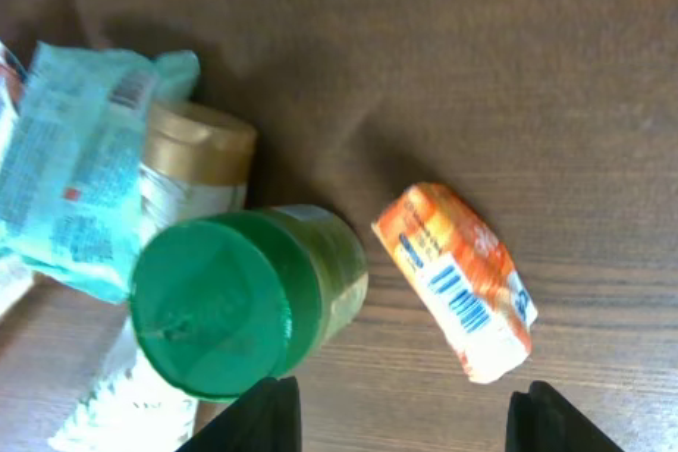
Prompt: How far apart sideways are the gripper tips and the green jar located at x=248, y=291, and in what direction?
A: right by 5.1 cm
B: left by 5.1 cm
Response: B: left by 5.1 cm

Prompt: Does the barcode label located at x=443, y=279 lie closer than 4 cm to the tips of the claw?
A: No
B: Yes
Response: A: No

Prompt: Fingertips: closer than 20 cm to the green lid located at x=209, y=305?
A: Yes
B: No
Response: A: Yes

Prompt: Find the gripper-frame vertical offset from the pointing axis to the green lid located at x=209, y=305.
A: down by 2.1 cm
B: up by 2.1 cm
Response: A: down by 2.1 cm

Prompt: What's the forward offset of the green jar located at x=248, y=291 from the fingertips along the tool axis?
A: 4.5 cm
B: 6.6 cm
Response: B: 6.6 cm

